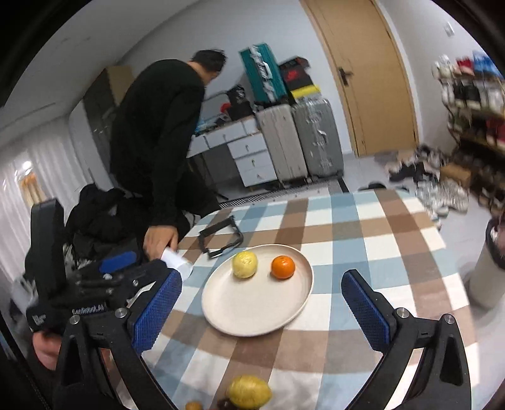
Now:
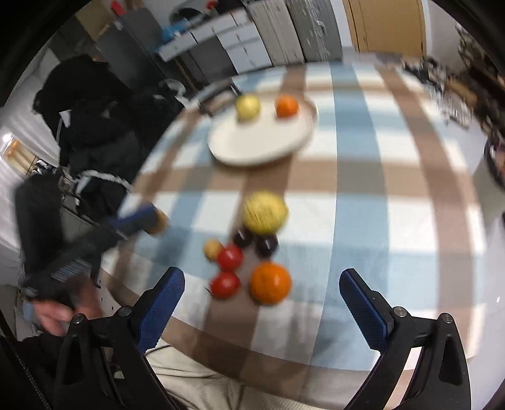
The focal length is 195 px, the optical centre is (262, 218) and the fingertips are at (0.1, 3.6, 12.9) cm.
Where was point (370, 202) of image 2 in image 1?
[357, 378]
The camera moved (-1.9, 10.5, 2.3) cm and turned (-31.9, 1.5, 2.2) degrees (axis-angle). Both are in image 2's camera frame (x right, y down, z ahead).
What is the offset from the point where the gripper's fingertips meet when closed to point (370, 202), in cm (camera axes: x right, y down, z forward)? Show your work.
In image 1: (357, 378)
Lens distortion: too large to triangulate
Estimated depth ≈ 22.4 cm
Right of the camera ≈ 14.1 cm
Down from the camera ≈ -2.1 cm
From the fingertips = (right, down, depth) - fingertips = (14.1, -2.1, 22.4) - (0.1, 3.6, 12.9) = (14.0, -5.7, 9.5) cm
If I closed now, would that point be between the fingertips? no
